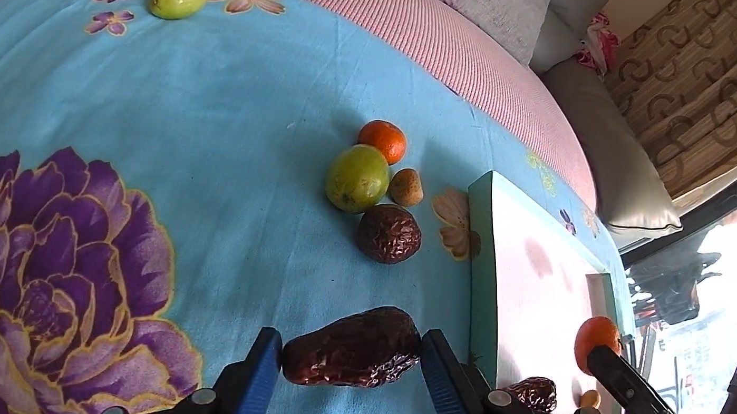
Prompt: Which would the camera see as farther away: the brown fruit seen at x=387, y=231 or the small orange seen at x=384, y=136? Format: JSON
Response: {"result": "small orange"}

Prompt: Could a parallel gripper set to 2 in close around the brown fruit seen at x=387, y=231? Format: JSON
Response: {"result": true}

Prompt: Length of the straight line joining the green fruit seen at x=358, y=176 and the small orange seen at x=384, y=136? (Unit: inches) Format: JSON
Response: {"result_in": 2}

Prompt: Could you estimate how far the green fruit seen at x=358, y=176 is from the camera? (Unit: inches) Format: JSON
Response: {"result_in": 7}

